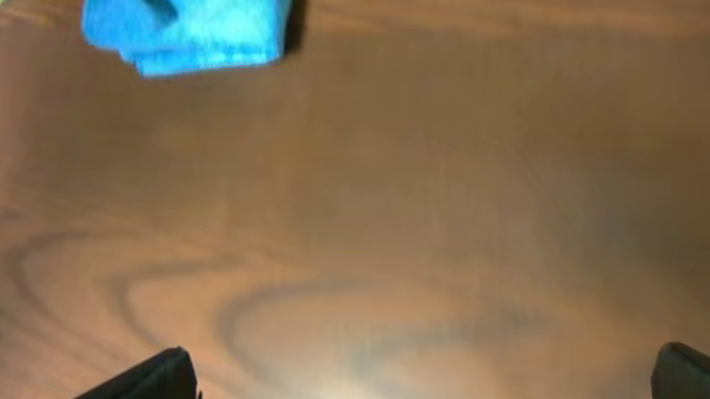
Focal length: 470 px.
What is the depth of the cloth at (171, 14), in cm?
35.3
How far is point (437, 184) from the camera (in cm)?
29.1
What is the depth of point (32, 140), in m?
0.401
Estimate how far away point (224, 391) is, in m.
0.288
